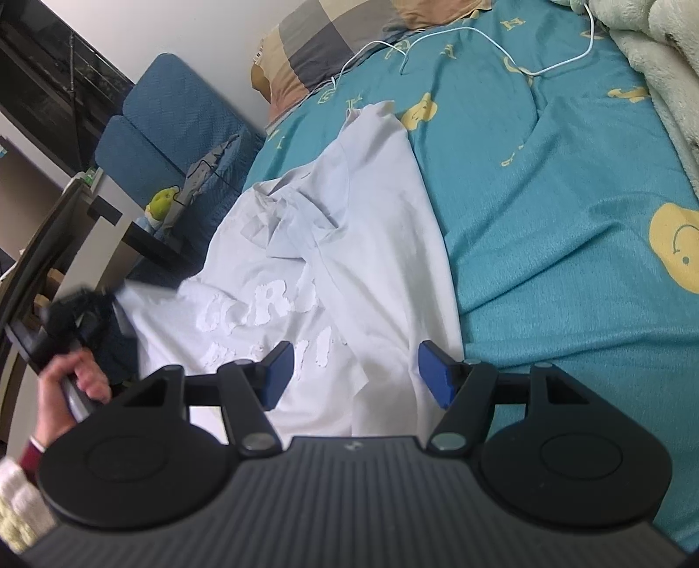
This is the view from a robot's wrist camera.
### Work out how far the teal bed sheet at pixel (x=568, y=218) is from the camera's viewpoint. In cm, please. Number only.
18.3

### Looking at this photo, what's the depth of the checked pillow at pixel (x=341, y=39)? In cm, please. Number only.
70.4

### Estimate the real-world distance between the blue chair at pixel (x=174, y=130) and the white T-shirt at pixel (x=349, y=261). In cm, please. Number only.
128.6

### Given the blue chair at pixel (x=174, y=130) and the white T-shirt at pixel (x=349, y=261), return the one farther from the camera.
blue chair

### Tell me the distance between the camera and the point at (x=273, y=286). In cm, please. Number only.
32.3

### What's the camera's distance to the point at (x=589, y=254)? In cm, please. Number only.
16.6

